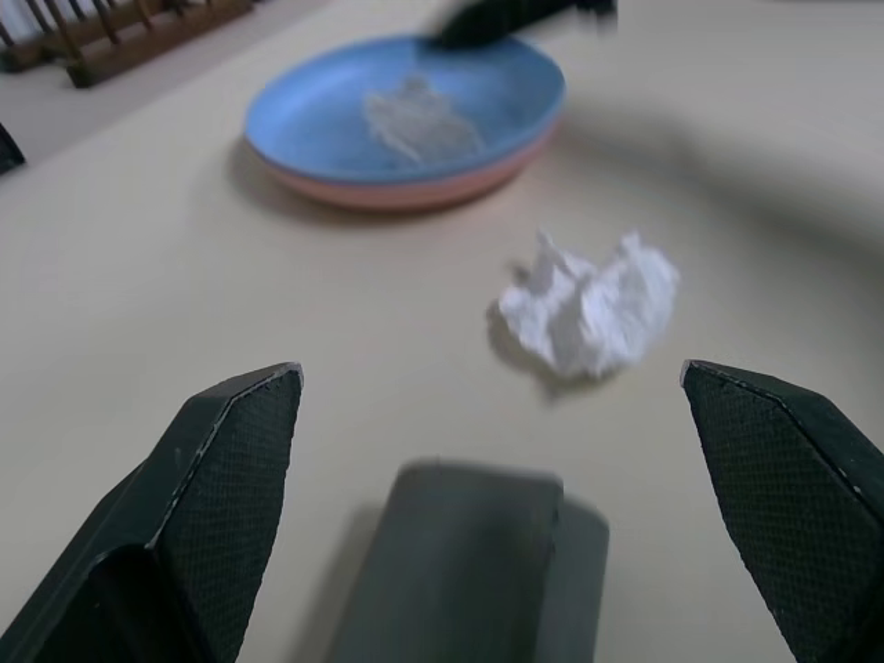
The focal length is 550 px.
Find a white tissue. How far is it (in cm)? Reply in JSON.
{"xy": [590, 321], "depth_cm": 20.0}
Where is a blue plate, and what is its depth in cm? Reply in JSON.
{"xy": [305, 123], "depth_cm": 35.8}
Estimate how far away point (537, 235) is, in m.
0.25
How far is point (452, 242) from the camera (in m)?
0.28
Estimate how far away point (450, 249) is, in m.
0.27
